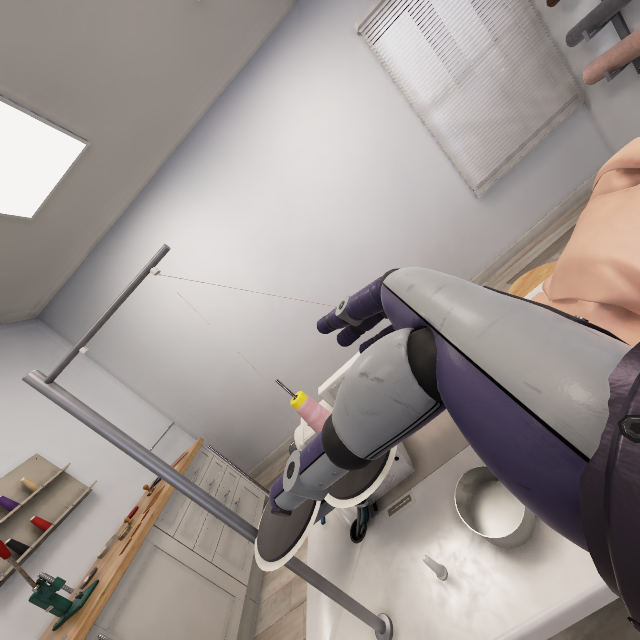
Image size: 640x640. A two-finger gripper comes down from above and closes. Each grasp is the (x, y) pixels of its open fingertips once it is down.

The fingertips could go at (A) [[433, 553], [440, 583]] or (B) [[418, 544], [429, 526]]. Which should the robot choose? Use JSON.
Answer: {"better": "A", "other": "misses"}

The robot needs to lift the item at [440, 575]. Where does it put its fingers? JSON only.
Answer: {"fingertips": [[429, 581], [442, 554]]}

